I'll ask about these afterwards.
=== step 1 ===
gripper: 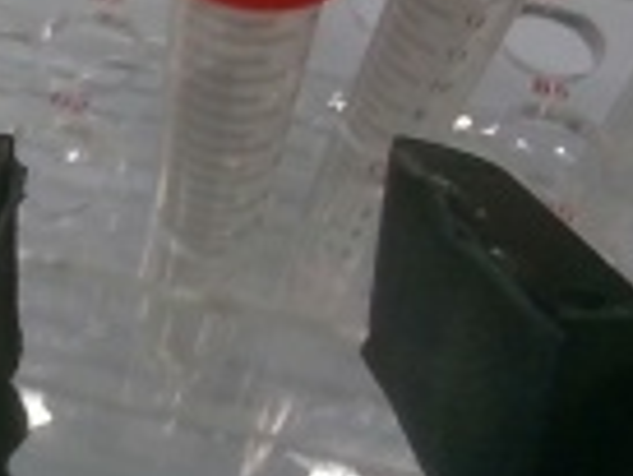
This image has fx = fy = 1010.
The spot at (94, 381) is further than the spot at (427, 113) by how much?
41 mm
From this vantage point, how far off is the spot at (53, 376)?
189 mm
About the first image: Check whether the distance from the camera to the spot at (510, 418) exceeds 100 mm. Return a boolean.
false
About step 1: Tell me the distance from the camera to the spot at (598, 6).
180 mm
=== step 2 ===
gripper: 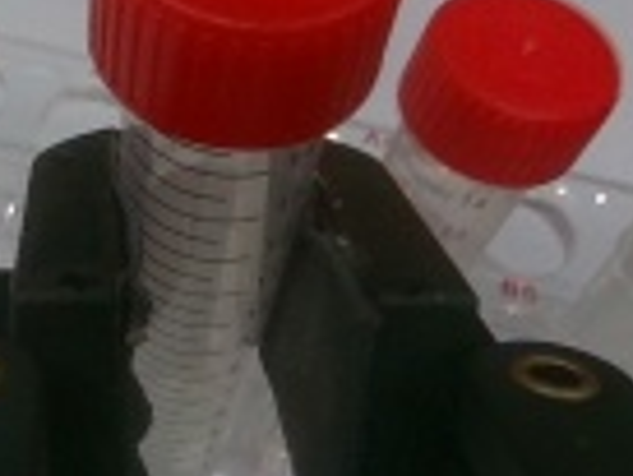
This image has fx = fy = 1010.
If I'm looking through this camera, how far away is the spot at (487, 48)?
110 mm
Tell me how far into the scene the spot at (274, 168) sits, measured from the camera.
74 mm
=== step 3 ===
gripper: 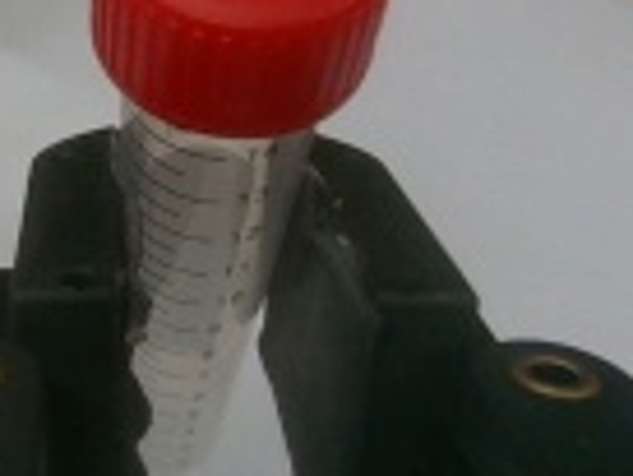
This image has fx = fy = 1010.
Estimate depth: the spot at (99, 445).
76 mm
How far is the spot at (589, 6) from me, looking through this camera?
390 mm
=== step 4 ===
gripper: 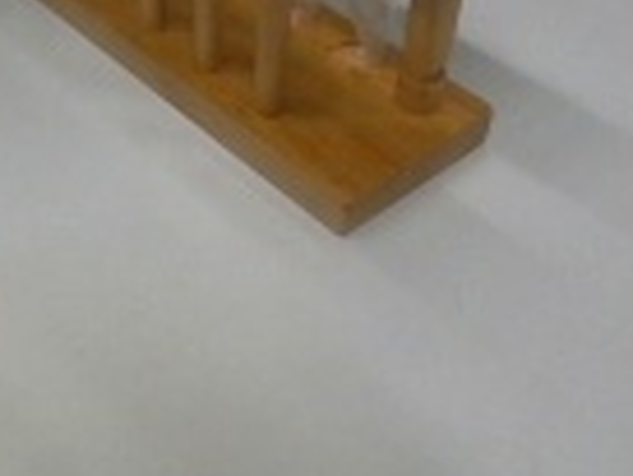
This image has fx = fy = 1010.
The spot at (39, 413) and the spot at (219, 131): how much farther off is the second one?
72 mm
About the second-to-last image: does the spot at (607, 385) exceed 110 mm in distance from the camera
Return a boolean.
false
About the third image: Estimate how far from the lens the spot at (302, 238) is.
88 mm
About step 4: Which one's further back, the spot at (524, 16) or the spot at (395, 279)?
the spot at (524, 16)
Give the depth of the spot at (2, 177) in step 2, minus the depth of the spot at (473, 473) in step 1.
69 mm
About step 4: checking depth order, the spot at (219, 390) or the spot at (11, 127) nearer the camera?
the spot at (219, 390)
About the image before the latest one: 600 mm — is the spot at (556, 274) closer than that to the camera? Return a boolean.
true
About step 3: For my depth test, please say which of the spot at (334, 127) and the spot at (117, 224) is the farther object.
the spot at (334, 127)
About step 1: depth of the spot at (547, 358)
77 mm
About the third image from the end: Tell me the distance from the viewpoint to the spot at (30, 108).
165 mm
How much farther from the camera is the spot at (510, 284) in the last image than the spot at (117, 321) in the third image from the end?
231 mm
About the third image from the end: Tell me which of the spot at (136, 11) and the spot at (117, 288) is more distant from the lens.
the spot at (117, 288)
